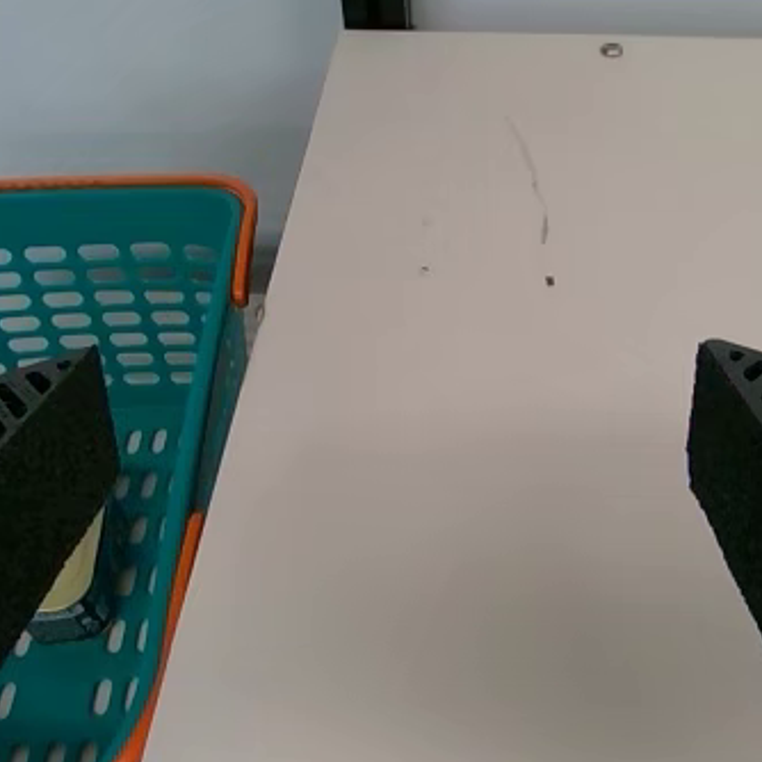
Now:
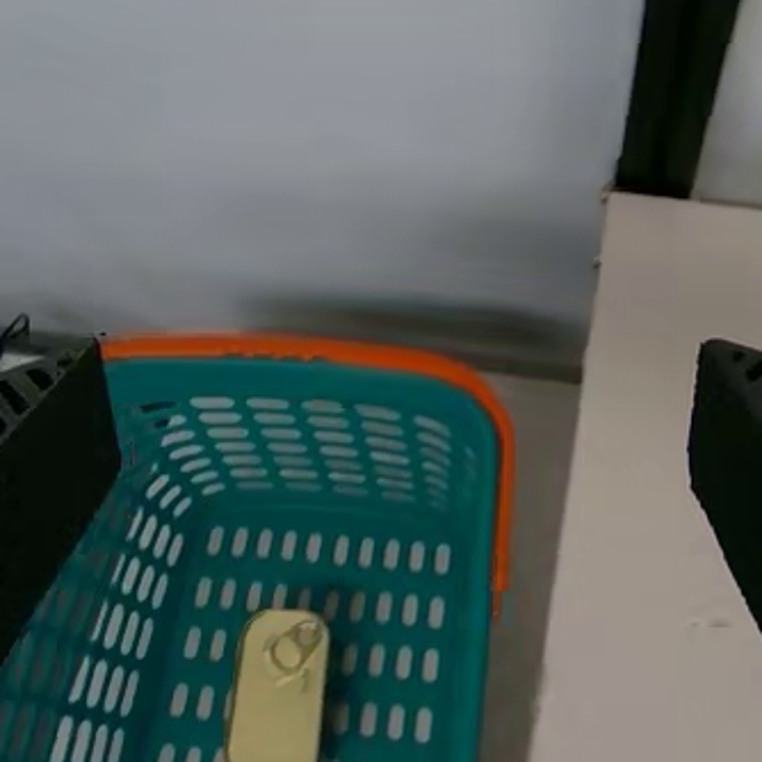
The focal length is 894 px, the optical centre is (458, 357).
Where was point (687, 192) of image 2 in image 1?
[406, 24]
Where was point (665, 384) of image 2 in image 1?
[381, 129]
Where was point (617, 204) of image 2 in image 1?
[345, 39]
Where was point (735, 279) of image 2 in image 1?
[443, 67]
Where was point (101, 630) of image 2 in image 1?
out of view
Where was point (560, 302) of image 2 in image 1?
hidden
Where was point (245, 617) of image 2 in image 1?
hidden
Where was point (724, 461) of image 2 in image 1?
on the gripper
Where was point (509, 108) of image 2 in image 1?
out of view
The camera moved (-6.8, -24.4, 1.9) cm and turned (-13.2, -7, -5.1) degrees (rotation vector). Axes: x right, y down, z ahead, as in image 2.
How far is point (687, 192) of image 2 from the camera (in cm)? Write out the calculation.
Same point in image 1: (406, 24)
Lens distortion: small
Corrected for the turn = (406, 24) rotated by (13.2, 7, 5.1) degrees = (560, -238)
Shift in y = -238 - 192 = -430 px
Pixels from centre = -238 - 357 = -595 px
Depth = (focal length * move down - pixels from centre * move ahead) / shift = (894 * (-24.4) - (-595) * 1.9) / (-430) = (-21813.6 - (-1130.5)) / (-430) = -20683.1 / (-430) = 48.1 cm
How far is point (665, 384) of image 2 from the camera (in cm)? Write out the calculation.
Same point in image 1: (381, 129)
Lens distortion: small
Corrected for the turn = (381, 129) rotated by (13.2, 7, 5.1) degrees = (521, -110)
Shift in y = -110 - 384 = -494 px
Pixels from centre = -110 - 357 = -467 px
Depth = (focal length * move down - pixels from centre * move ahead) / shift = (894 * (-24.4) - (-467) * 1.9) / (-494) = (-21813.6 - (-887.3)) / (-494) = -20926.3 / (-494) = 42.4 cm
